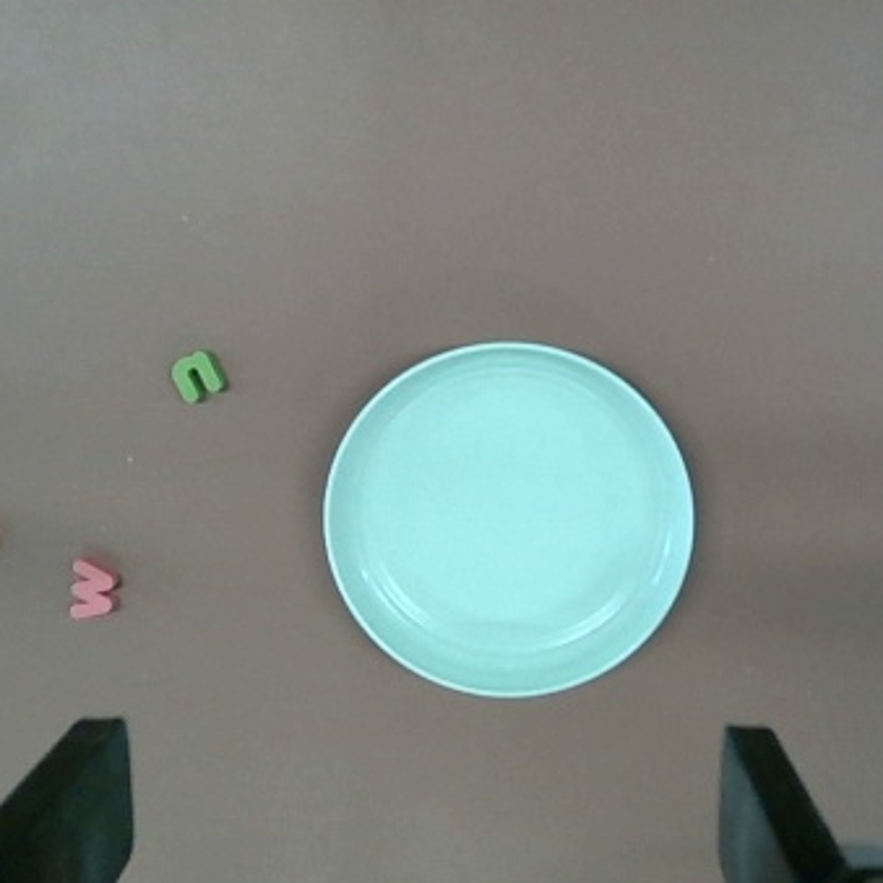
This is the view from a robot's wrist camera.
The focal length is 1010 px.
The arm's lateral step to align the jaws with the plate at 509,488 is 2 centimetres to the right.
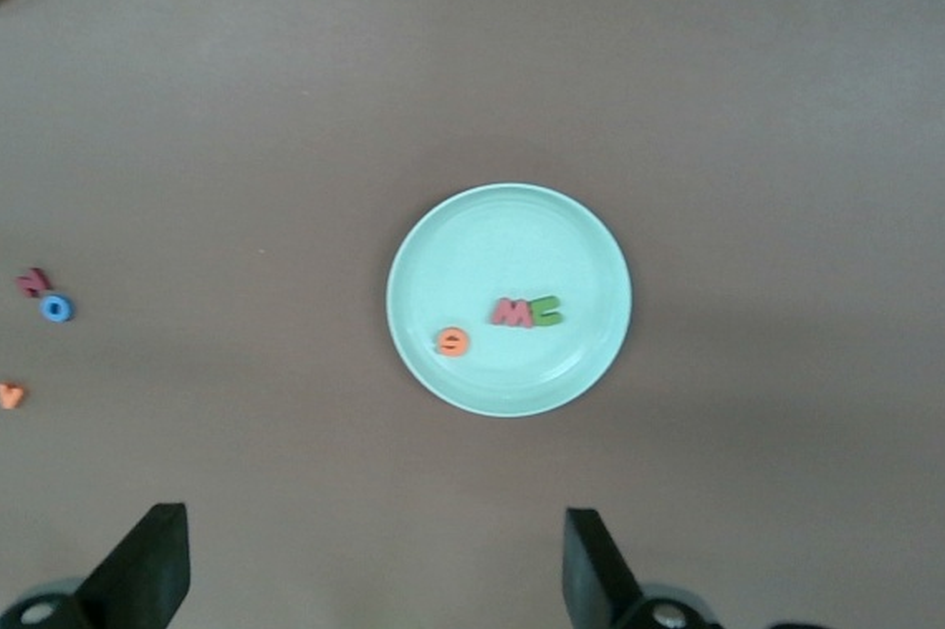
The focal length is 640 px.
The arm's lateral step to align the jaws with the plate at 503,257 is 8 centimetres to the right.
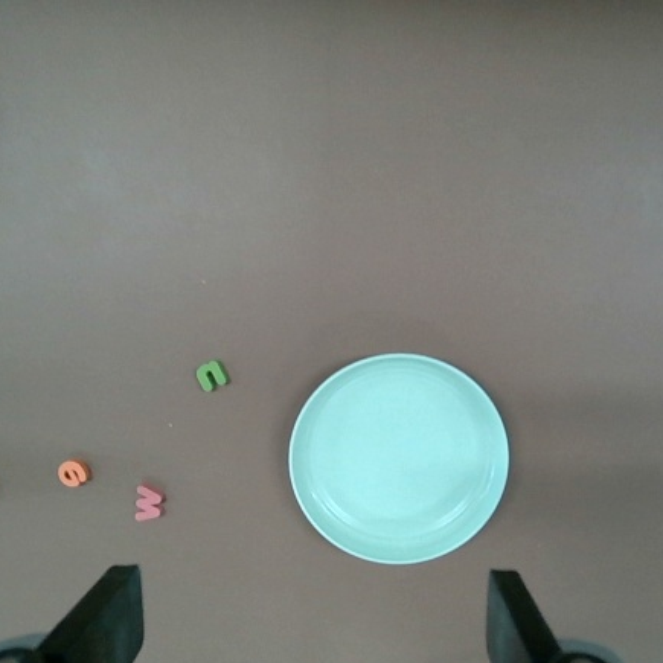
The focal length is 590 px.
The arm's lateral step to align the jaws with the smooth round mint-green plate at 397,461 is 5 centimetres to the right.
